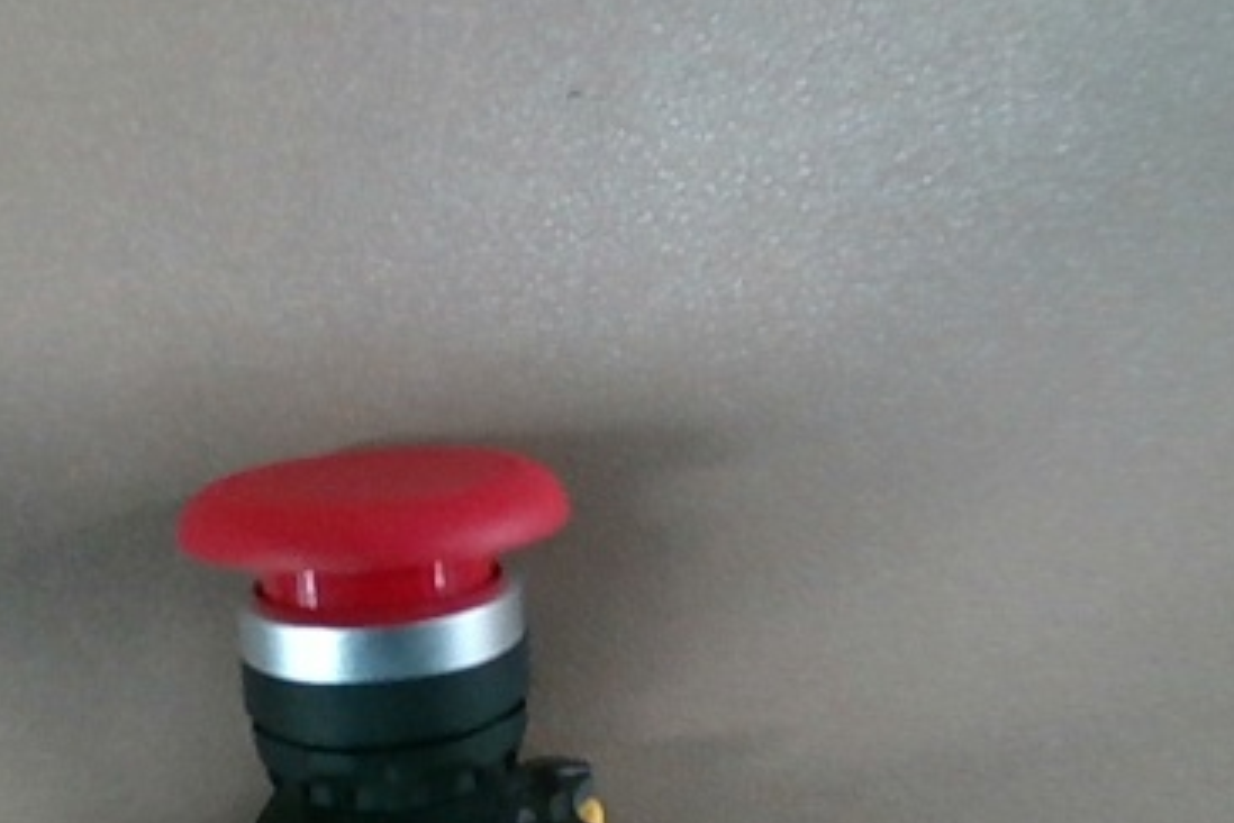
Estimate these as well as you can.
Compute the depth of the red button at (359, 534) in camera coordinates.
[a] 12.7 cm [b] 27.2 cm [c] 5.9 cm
[a]
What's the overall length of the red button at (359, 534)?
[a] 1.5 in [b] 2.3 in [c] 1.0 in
[a]
